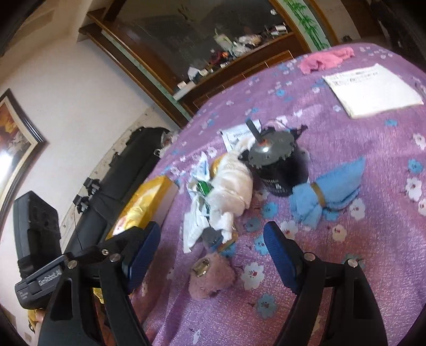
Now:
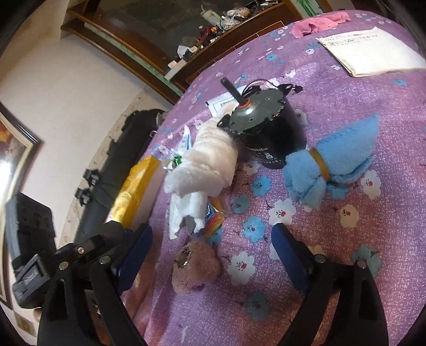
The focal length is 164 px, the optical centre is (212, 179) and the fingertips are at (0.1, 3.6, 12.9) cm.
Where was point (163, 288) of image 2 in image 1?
[178, 295]
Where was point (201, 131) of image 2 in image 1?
[224, 161]
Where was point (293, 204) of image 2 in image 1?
[296, 224]
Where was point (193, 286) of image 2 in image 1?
[210, 291]
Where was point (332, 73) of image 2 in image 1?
[334, 115]
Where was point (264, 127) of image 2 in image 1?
[278, 165]
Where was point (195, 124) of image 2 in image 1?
[208, 150]
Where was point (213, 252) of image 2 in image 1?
[229, 262]
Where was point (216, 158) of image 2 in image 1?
[239, 186]
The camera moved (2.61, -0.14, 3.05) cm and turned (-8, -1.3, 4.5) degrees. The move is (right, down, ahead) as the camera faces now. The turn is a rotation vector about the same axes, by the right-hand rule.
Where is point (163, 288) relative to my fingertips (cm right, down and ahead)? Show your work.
In image 1: (178, 295)
Lens distortion: too large to triangulate
Depth: about 16.0 cm
Right of the camera: about -6.0 cm
Down from the camera: about 13.2 cm
Offset = (right, down, depth) - fingertips = (-6.0, 13.2, 16.0) - (0.1, 3.6, 12.9) = (-6.1, 9.6, 3.1) cm
Would the fingertips close on that exact spot? no
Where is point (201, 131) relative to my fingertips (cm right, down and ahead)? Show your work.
In image 1: (224, 161)
Lens distortion: small
With the camera's turn undone = (224, 161) rotated by (8, 1.3, -4.5) degrees = (226, 136)
Parallax in x = 226 - 201 = 25 px
Pixels from centre = 226 - 212 = 14 px
Depth = (focal length * move right - pixels from centre * move ahead) / parallax = (164 * 2.61 - 14 * 3.05) / 25 = (428.04 - 42.7) / 25 = 385.34 / 25 = 15.4 cm
Right of the camera = (x - centre x) * depth / focal length = (201 - 212) * 15.4 / 164 = -1.0 cm
Down from the camera = (y - centre y) * depth / focal length = (131 - 179) * 15.4 / 164 = -4.5 cm
Offset = (right, down, depth) - fingertips = (-1.0, -4.5, 15.4) - (0.1, 3.6, 12.9) = (-1.1, -8.1, 2.5) cm
Would the fingertips close on that exact spot? no
